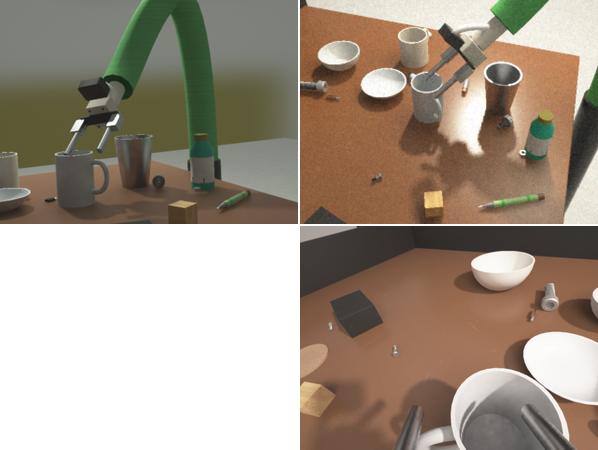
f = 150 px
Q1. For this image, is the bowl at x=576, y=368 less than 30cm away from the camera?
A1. yep

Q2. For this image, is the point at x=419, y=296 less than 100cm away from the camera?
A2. yep

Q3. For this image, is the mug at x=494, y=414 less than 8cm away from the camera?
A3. nope

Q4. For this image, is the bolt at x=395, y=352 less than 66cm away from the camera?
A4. yep

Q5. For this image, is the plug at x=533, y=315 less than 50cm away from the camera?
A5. yep

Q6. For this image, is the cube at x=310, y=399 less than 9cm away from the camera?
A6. nope

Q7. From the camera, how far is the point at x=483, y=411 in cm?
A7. 18.8cm

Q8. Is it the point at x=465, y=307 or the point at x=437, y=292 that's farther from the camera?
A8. the point at x=437, y=292

